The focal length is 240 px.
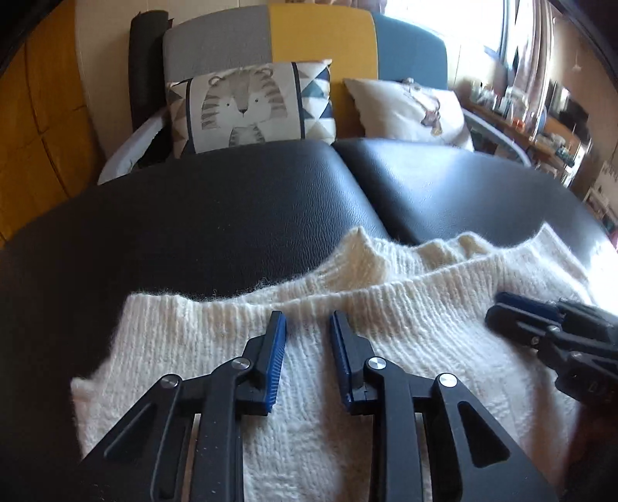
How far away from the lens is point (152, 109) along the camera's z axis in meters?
0.598

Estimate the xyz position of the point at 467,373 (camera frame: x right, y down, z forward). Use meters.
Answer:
(0.084, 0.061, 0.091)

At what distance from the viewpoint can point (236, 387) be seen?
6.7 cm

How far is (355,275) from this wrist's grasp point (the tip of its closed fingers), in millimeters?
38

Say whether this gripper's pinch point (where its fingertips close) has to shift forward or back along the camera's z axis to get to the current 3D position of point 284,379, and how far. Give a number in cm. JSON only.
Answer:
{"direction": "back", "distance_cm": 3.5}

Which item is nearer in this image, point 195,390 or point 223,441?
point 223,441

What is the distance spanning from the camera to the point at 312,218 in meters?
0.216

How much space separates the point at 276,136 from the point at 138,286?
56.8 cm

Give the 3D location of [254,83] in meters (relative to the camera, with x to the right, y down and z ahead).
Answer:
(-0.144, -0.488, 0.527)

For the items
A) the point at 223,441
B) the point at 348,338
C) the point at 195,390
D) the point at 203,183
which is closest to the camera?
the point at 223,441

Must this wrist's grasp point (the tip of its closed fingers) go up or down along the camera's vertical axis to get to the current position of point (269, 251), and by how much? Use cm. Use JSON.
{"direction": "up", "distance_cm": 3.9}

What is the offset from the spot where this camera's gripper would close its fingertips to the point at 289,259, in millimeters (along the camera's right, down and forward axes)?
(-12, -32, 55)

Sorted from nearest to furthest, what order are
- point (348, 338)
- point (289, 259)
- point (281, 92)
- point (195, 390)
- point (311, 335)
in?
point (195, 390), point (348, 338), point (311, 335), point (289, 259), point (281, 92)

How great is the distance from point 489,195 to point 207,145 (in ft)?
2.186

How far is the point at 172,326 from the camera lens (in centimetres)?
11.4

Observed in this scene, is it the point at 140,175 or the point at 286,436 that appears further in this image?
the point at 140,175

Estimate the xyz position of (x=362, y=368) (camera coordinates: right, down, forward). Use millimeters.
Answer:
(20, 39, 74)

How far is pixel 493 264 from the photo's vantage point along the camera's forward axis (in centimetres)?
13.3

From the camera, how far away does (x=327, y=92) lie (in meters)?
0.597

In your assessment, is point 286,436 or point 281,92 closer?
point 286,436

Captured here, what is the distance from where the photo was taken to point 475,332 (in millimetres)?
109

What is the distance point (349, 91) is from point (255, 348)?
813mm

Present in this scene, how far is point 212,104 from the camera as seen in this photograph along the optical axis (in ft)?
1.728

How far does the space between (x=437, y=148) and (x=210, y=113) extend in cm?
57.4

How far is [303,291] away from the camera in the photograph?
0.445 ft

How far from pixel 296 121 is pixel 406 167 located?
0.433m

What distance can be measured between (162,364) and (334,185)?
0.227 metres
